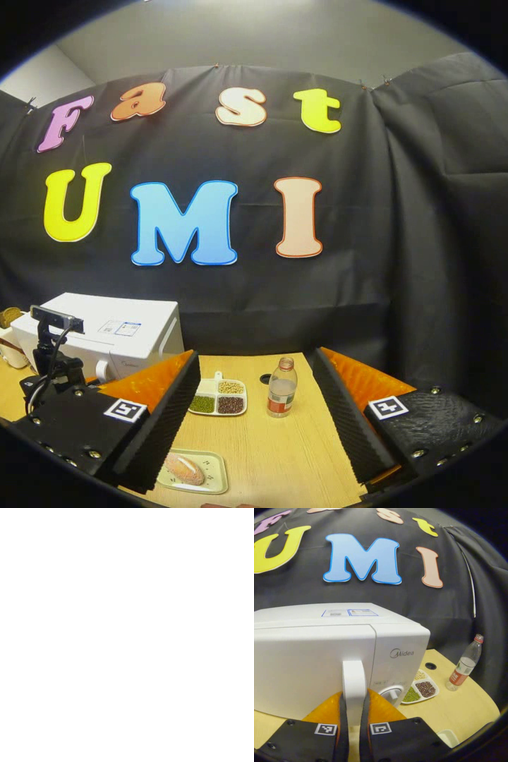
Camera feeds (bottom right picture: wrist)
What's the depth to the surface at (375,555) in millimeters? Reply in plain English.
The z-distance from the camera to the surface at (375,555) is 430 millimetres.

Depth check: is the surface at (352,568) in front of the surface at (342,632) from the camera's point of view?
No

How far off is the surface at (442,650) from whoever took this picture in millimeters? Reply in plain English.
From where the picture was taken, the surface at (442,650) is about 690 millimetres away.

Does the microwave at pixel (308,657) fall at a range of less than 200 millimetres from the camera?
Yes

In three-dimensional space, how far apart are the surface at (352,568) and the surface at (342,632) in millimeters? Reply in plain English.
The straight-line distance between the surface at (352,568) and the surface at (342,632) is 446 millimetres.

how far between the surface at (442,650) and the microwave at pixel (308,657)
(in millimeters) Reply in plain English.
Measured point to point, the surface at (442,650) and the microwave at pixel (308,657) are 754 millimetres apart.

